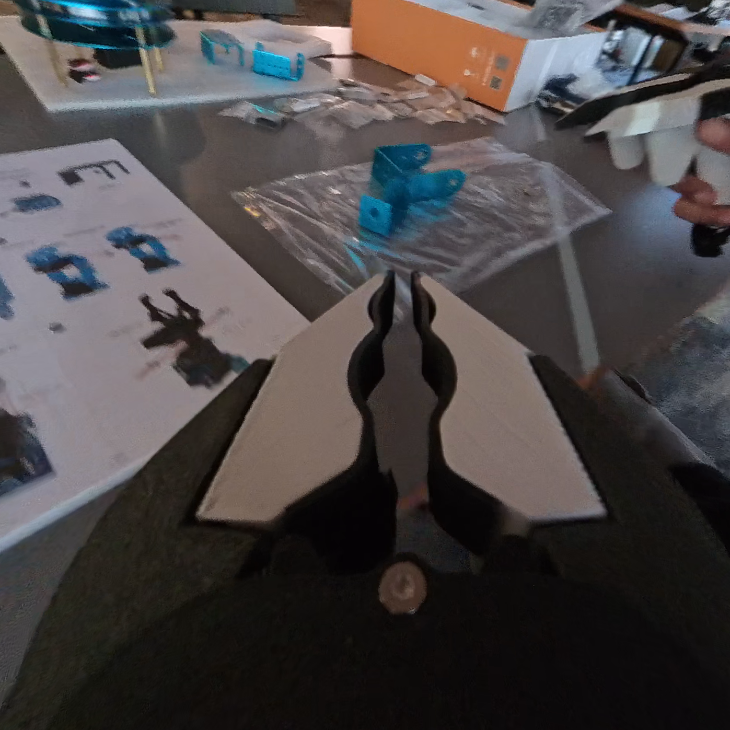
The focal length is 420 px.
Along the optical axis, the spot at pixel (652, 70) is offset behind the spot at pixel (477, 542) by 3557 mm.
The nearer to the camera, of the spot at pixel (492, 507) and the spot at pixel (58, 571), is the spot at pixel (492, 507).
Depth-wise, of the spot at pixel (640, 438) and the spot at pixel (338, 18), the nearer is the spot at pixel (640, 438).
From the lens, the spot at pixel (70, 123) is about 360 mm away.
The segment joining the spot at pixel (640, 438) and the spot at pixel (492, 507) has a length of 366 mm.
From the spot at pixel (58, 571) to the spot at pixel (652, 70) it is 5529 mm.
